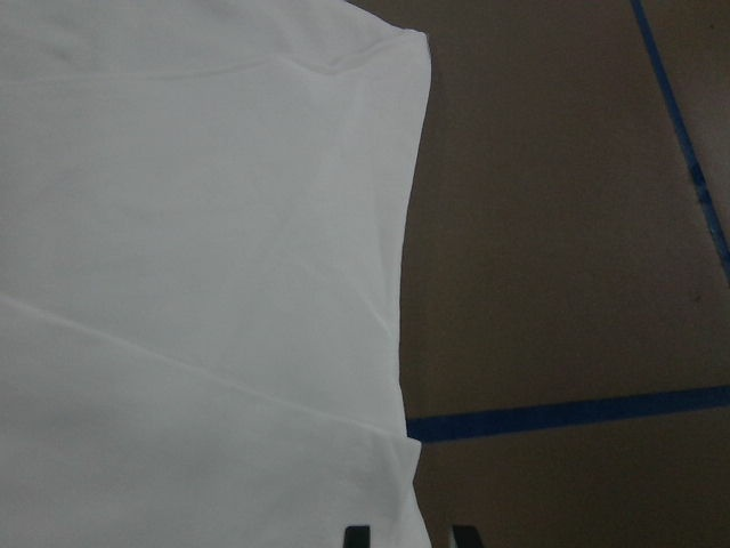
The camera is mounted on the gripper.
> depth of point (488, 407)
8.6 inches.
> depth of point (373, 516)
7.2 inches.
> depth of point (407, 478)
7.6 inches.
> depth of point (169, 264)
7.6 inches.
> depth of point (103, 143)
7.9 inches.
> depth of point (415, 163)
9.9 inches.
